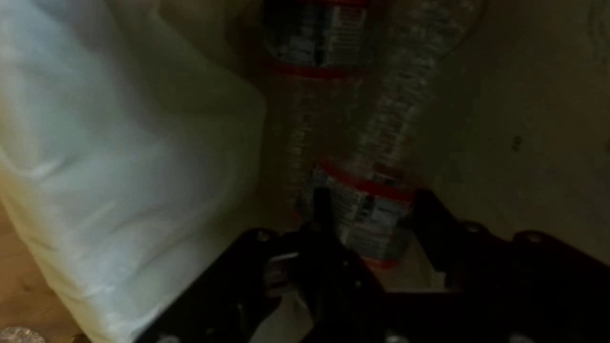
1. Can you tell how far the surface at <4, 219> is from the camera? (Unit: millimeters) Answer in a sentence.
The camera sees the surface at <4, 219> at a depth of 329 millimeters.
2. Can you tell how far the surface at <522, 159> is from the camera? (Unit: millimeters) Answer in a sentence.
The camera sees the surface at <522, 159> at a depth of 169 millimeters.
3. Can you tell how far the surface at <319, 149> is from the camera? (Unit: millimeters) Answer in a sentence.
The camera sees the surface at <319, 149> at a depth of 180 millimeters.
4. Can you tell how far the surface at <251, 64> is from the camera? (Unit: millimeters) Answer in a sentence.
The camera sees the surface at <251, 64> at a depth of 160 millimeters.
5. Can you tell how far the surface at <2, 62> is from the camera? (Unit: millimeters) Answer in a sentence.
The camera sees the surface at <2, 62> at a depth of 73 millimeters.
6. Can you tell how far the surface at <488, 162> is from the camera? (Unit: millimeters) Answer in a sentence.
The camera sees the surface at <488, 162> at a depth of 180 millimeters.
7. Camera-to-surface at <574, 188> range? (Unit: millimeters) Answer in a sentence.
In this image, the depth of the surface at <574, 188> is roughly 158 millimeters.
